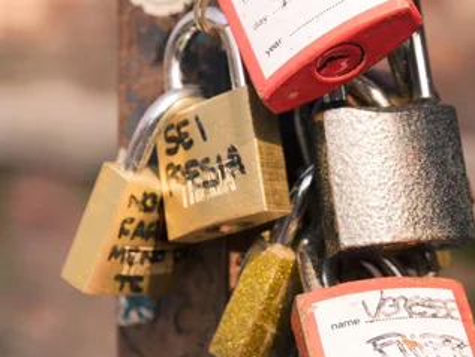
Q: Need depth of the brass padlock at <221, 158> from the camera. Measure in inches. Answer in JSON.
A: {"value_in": 17.7}
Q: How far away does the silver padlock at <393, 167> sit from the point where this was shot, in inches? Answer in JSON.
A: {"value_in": 17.3}
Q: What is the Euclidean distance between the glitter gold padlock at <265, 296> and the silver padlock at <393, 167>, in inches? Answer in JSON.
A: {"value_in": 1.9}
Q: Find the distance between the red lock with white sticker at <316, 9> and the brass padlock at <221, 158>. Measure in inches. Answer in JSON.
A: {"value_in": 2.1}
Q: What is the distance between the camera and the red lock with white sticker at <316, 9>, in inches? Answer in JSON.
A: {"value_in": 16.8}
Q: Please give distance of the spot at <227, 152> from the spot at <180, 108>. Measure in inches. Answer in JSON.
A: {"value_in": 1.1}
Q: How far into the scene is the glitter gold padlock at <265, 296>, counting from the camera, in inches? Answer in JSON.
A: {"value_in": 17.5}
